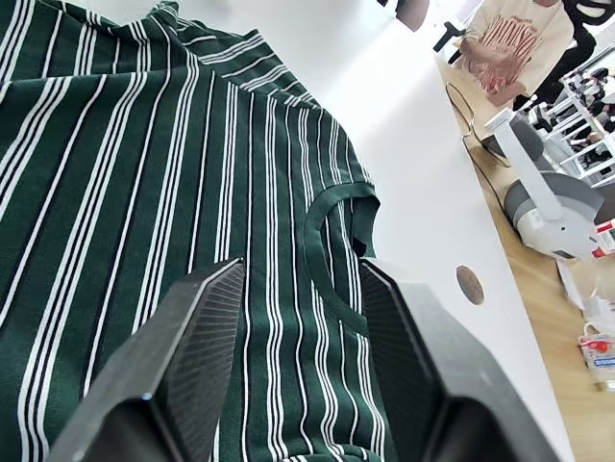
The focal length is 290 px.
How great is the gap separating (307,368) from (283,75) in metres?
0.284

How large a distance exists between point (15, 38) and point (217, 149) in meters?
0.134

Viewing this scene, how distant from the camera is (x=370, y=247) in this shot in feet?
0.833

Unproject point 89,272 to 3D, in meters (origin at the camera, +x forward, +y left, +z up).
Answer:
(0.143, 0.106, -0.012)

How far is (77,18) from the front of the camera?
0.657 feet

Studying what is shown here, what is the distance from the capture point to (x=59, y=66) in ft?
0.589

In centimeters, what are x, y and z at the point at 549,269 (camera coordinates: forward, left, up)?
(48.2, -40.2, -3.5)

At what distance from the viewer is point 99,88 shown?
184mm

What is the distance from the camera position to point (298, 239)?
0.219 m

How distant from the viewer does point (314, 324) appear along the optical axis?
0.196 m

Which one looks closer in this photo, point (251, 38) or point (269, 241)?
point (269, 241)

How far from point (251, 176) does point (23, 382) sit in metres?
0.169

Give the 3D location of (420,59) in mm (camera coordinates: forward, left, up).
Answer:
(610, -239, 393)

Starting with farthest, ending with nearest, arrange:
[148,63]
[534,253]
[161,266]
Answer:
[534,253], [148,63], [161,266]

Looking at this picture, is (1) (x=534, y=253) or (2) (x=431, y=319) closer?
(2) (x=431, y=319)

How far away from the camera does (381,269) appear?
0.272 feet

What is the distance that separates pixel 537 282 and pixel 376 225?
0.325m

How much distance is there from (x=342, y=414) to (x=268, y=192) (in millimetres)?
161

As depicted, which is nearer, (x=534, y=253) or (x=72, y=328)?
(x=72, y=328)

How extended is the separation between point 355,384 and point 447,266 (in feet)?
0.617

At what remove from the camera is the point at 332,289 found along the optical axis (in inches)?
8.39

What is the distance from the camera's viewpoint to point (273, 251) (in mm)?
204

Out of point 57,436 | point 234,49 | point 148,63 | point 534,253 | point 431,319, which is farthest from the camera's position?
point 534,253
